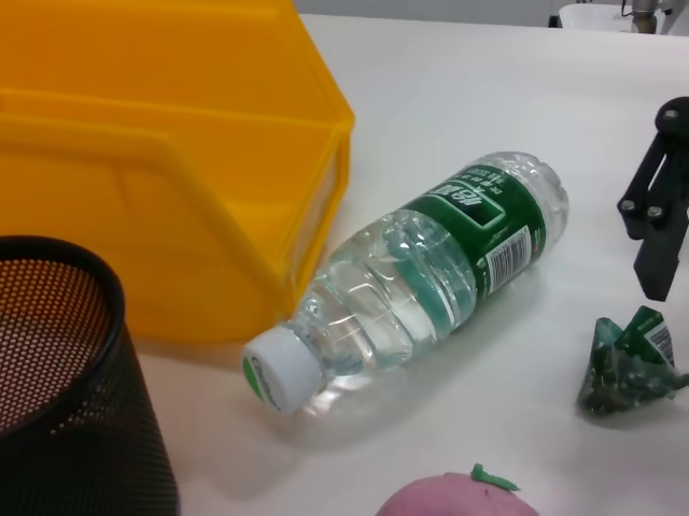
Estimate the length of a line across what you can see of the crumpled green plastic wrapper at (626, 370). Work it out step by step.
Actual size ≈ 3.6 cm
Edges: (609, 320), (639, 406)
Apparent size = sqrt((639 - 609)^2 + (406 - 320)^2) = 91 px
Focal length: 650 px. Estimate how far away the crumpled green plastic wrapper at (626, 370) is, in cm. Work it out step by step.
Depth = focal length * actual size / apparent size = 650 * 3.6 / 91 = 25.7 cm
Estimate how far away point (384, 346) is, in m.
0.269
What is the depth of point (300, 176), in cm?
36.5
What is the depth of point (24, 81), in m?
0.373
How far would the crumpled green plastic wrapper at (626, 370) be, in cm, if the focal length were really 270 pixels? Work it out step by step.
Depth = focal length * actual size / apparent size = 270 * 3.6 / 91 = 10.7 cm
